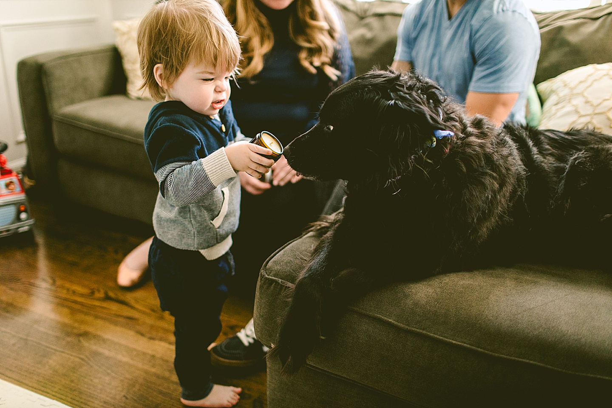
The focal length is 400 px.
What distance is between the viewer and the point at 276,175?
5.06ft

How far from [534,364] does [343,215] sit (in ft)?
1.83

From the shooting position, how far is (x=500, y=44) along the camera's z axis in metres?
1.37

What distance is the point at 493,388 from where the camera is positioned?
87 centimetres

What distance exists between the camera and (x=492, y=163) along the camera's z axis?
3.28 feet

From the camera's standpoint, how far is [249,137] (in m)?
1.63

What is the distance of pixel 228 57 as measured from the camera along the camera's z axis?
1.02 m

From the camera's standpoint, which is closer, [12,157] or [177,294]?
[177,294]

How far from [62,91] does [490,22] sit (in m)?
2.18

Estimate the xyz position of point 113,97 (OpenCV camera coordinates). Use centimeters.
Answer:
(-119, -66, 249)

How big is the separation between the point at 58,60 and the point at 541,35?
2447 mm

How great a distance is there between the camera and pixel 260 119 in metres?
1.62

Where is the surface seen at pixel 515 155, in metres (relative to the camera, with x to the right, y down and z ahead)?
(0.56, -0.13, 1.07)

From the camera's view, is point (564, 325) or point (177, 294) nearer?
point (564, 325)

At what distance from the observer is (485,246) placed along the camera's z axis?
106cm

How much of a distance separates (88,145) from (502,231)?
79.5 inches

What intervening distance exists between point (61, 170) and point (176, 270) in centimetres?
165

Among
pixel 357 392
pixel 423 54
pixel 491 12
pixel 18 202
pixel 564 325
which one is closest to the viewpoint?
pixel 564 325

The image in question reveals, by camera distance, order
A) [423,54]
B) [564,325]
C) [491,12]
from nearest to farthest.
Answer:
[564,325] < [491,12] < [423,54]

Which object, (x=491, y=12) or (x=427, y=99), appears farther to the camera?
(x=491, y=12)

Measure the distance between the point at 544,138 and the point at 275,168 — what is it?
901mm

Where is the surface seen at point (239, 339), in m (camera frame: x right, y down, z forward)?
(-0.24, 0.50, 1.47)

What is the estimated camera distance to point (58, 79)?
2.22 metres
